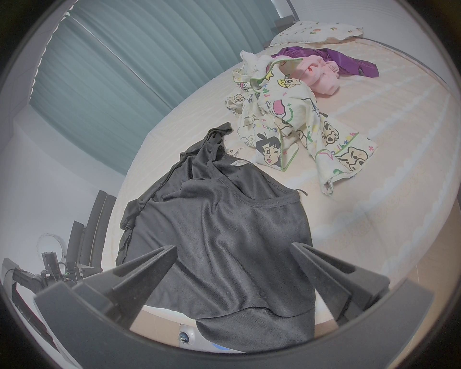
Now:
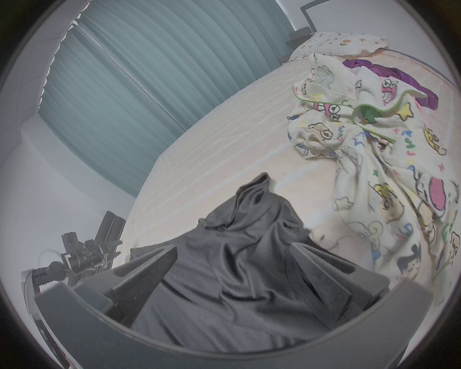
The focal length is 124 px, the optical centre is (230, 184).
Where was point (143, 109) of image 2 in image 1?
[133, 91]
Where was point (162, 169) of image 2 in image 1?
[151, 142]
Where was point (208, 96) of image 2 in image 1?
[193, 78]
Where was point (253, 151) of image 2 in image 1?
[212, 118]
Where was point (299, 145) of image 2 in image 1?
[229, 109]
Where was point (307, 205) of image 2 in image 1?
[228, 138]
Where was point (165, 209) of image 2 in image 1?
[153, 165]
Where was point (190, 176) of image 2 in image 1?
[173, 140]
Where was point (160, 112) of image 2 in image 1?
[149, 93]
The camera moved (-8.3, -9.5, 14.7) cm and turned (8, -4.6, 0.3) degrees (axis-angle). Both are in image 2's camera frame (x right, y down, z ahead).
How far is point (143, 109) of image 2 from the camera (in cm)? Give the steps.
Match in image 1: (133, 91)
Lens distortion: too large to triangulate
Depth by eye ≈ 109.4 cm
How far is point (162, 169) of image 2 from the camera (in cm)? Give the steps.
Match in image 1: (151, 142)
Lens distortion: too large to triangulate
Depth by eye ≈ 72.8 cm
